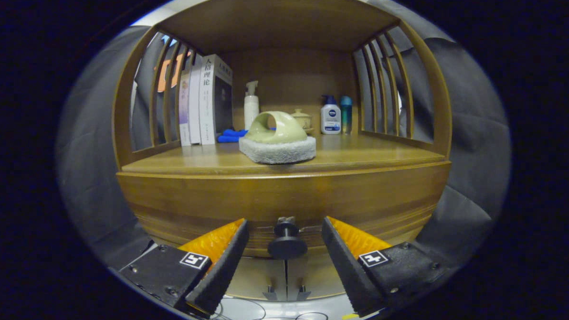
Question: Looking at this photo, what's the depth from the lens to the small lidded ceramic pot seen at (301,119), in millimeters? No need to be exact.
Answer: 398mm

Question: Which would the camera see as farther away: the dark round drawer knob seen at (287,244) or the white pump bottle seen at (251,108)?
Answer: the white pump bottle

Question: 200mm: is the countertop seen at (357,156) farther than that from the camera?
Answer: nope

